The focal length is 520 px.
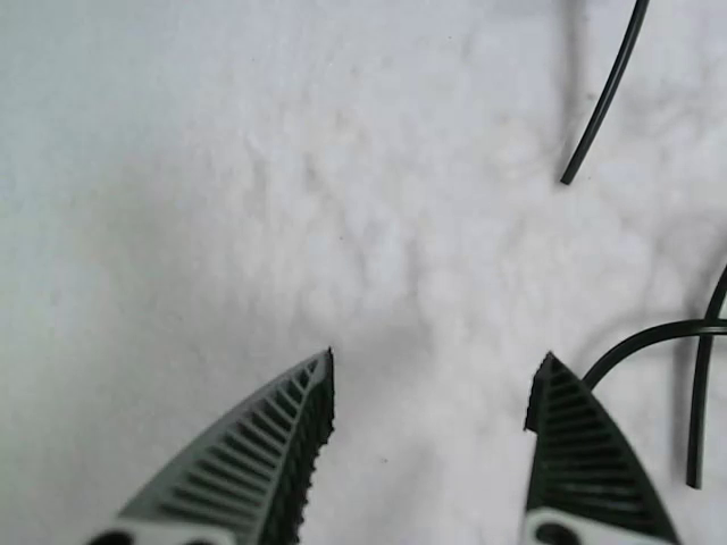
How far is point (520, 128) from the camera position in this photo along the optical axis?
15.8 centimetres

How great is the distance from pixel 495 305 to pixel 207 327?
9.0 centimetres

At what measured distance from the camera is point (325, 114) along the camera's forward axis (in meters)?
0.169

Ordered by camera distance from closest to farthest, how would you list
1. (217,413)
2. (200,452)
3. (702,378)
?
(200,452) → (702,378) → (217,413)

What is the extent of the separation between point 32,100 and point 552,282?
0.190m

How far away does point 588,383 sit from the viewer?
0.466 feet

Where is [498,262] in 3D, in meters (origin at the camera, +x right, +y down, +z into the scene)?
(0.043, -0.001, 0.154)

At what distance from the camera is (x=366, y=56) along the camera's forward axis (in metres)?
0.169

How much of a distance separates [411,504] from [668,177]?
0.391 ft

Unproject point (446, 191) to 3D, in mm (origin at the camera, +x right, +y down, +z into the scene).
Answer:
(29, -23, 159)

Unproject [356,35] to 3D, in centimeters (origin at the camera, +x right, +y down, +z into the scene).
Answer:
(0.1, -7.6, 17.1)

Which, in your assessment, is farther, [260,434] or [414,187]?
[414,187]

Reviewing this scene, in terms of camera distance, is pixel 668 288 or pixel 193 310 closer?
pixel 668 288

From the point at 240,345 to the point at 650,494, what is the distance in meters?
0.116

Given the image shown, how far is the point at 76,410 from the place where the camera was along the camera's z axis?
168mm

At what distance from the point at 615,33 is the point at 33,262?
0.666ft

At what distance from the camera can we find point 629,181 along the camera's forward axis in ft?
0.495

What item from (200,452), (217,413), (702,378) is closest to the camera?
(200,452)

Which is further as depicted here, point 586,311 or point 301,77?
point 301,77

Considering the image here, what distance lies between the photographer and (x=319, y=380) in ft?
0.360

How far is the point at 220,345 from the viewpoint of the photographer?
0.537 feet

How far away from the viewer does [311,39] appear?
0.173 metres

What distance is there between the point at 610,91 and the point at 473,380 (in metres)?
0.091
